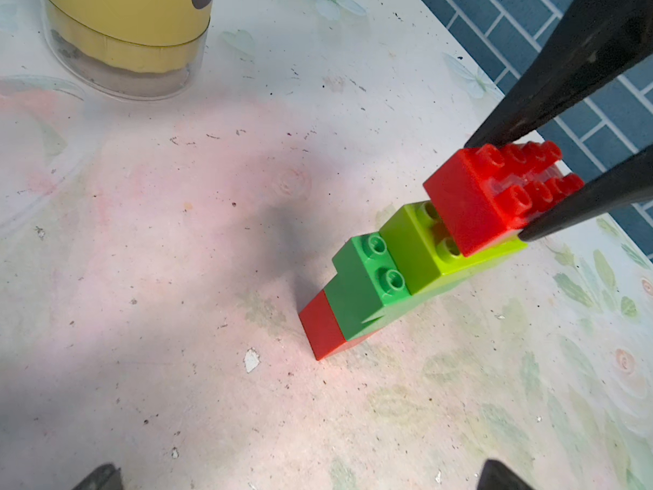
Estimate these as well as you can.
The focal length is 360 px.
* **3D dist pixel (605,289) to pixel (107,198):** 51 cm
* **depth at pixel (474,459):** 25 cm
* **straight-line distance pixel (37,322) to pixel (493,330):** 32 cm
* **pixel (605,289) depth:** 43 cm
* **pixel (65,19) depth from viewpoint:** 21 cm
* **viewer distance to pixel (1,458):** 14 cm
